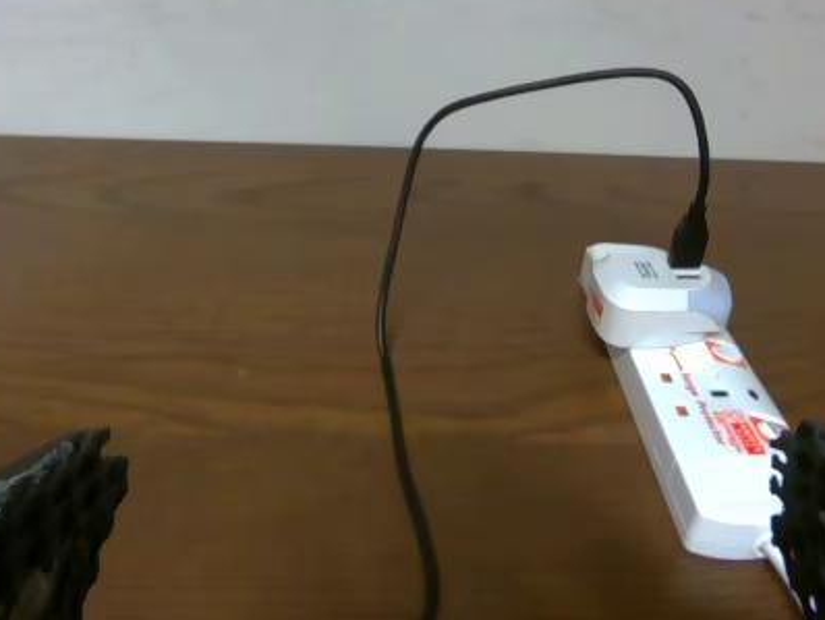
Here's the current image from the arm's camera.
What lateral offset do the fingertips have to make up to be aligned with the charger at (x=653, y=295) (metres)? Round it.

Right by 0.11 metres

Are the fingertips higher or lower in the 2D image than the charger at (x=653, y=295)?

Lower

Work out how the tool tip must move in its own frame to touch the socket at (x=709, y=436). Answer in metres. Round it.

Right by 0.12 metres, down by 0.13 metres, forward by 0.16 metres

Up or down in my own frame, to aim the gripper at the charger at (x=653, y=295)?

Down

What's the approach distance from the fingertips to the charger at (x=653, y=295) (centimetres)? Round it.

23 centimetres

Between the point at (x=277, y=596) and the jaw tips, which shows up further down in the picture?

The point at (x=277, y=596)

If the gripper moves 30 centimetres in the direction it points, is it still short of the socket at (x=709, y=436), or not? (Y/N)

N

